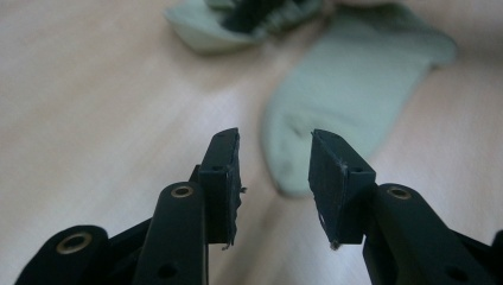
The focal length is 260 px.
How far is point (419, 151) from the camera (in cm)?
16.1
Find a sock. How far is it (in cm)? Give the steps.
Position in the image: (344, 92)
Opposite edges: (301, 59), (386, 132)
Apparent size = sqrt((386 - 301)^2 + (132 - 59)^2) = 112 px
Actual size: about 8.0 cm
Distance = focal length * actual size / apparent size = 260 * 8.0 / 112 = 18.6 cm
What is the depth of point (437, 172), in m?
0.154
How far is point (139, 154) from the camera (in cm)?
15.5
